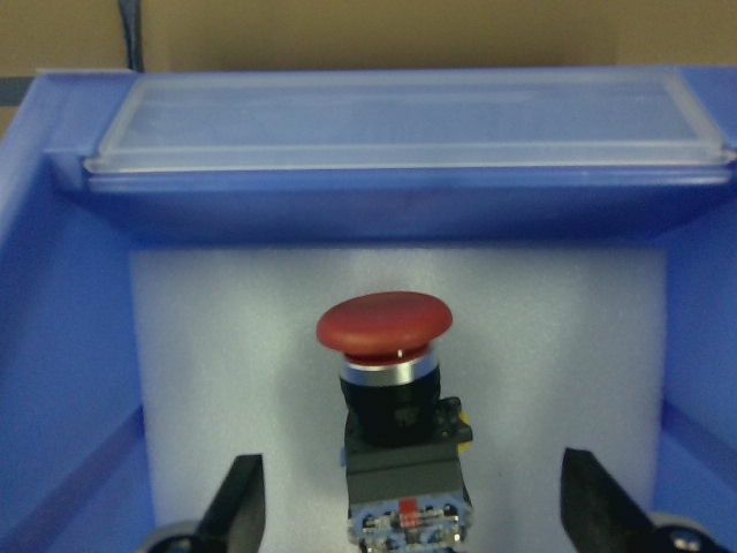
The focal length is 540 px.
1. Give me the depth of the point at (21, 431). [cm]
11.8 cm or so.
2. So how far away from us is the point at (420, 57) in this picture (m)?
Maybe 0.190 m.
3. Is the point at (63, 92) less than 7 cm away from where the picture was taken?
No.
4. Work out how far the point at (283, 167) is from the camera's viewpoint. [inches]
5.2 in, roughly.
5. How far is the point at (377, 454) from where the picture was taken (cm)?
Looks like 15.2 cm.
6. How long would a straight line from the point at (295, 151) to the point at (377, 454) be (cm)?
Approximately 8.6 cm.
